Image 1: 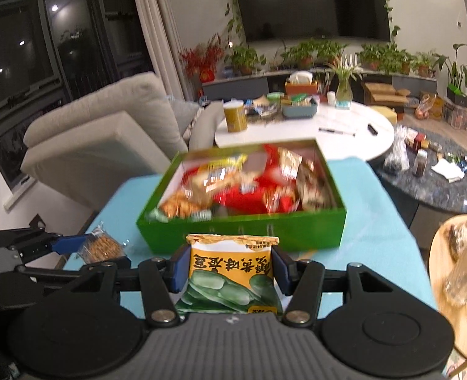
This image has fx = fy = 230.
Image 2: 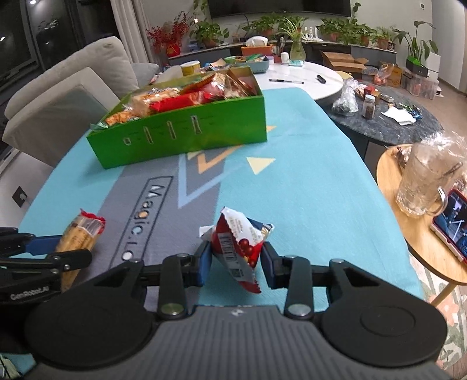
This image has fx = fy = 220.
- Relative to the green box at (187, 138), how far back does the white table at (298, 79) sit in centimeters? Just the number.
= 49
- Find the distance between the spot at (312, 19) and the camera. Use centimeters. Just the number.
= 169
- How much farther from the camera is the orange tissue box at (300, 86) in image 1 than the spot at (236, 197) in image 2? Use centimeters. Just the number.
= 83
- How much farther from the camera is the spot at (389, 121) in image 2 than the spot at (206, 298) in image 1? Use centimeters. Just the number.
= 52
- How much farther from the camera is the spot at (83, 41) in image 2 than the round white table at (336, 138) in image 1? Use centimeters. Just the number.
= 40
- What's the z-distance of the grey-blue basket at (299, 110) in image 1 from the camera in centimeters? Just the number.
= 90
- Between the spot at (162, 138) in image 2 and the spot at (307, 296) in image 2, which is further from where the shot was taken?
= spot at (162, 138) in image 2
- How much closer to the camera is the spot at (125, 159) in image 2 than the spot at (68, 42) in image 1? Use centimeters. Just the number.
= 73
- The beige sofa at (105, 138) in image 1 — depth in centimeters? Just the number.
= 45
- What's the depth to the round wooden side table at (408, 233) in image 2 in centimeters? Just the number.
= 26
